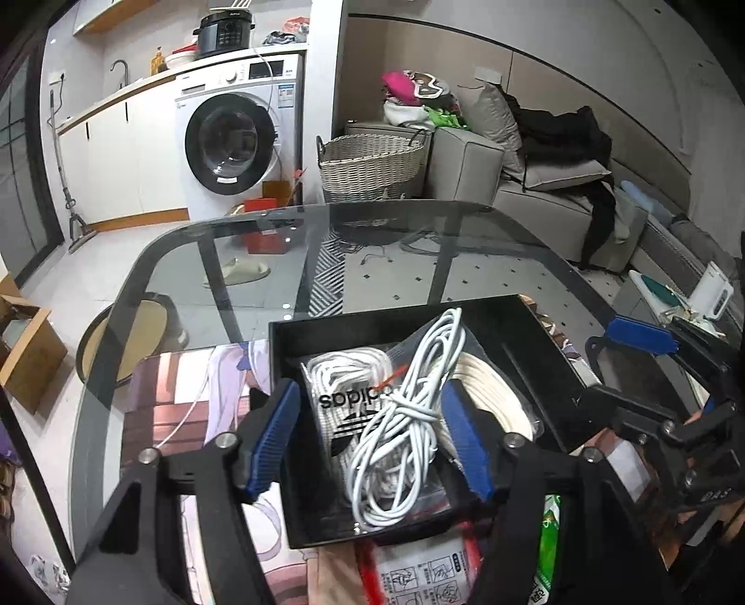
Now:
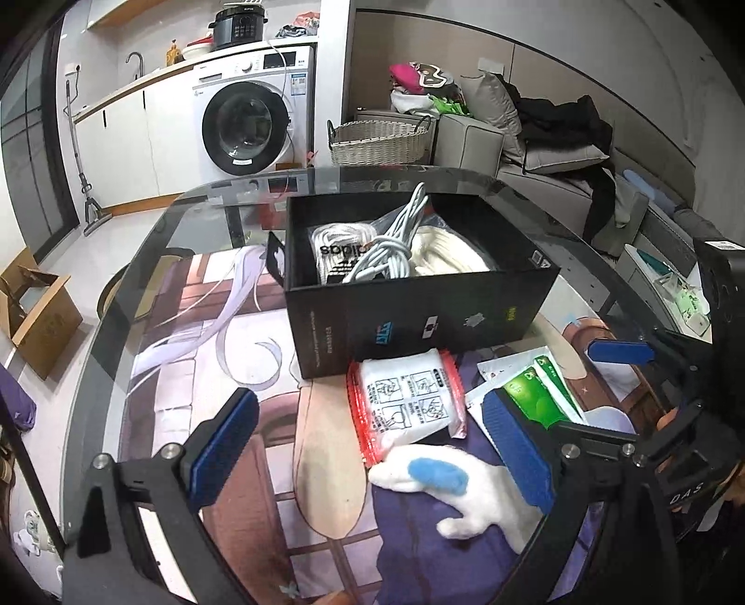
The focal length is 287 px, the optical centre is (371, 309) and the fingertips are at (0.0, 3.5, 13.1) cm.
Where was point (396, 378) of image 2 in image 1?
[413, 567]
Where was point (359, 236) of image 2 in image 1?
[368, 372]
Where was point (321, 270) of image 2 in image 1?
[322, 430]
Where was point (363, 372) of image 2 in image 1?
[376, 560]
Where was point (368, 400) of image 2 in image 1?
[382, 587]
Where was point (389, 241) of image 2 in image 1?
[412, 409]
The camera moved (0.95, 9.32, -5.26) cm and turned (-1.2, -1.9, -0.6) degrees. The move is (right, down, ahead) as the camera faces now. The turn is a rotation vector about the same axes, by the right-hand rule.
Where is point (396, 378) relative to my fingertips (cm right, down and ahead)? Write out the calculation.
Same point in image 1: (413, 567)
Lens distortion: too large to triangulate
Depth ≈ 15.6 cm
Right of the camera = (x - centre x) × depth / focal length = (396 - 371) × 15.6 / 287 = 1.4 cm
Down from the camera = (y - centre y) × depth / focal length = (378 - 309) × 15.6 / 287 = 3.8 cm
Offset = (right, down, depth) - fingertips = (1.4, 3.8, 15.6) - (0.0, 3.5, 13.1) = (1.4, 0.3, 2.5) cm
Would closing now pinch that exact spot? no
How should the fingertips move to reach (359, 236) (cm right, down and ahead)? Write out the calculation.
Same point in image 1: (368, 372)
Lens distortion: small
Corrected for the turn = (368, 372) rotated by (1.2, 1.9, 0.6) degrees = (377, 366)
Shift in y = 366 - 236 = 130 px
Pixels from centre = 366 - 309 = 57 px
Depth = (focal length × move down - pixels from centre × move ahead) / shift = (287 × 9.32 - 57 × (-5.26)) / 130 = (2674.84 - (-299.82)) / 130 = 2974.66 / 130 = 22.9 cm
Right of the camera ≈ -1.0 cm
Down from the camera ≈ -6.0 cm
Offset = (right, down, depth) - fingertips = (-1.0, -6.0, 22.9) - (0.0, 3.5, 13.1) = (-1.0, -9.5, 9.8) cm
Would closing now pinch that exact spot? no
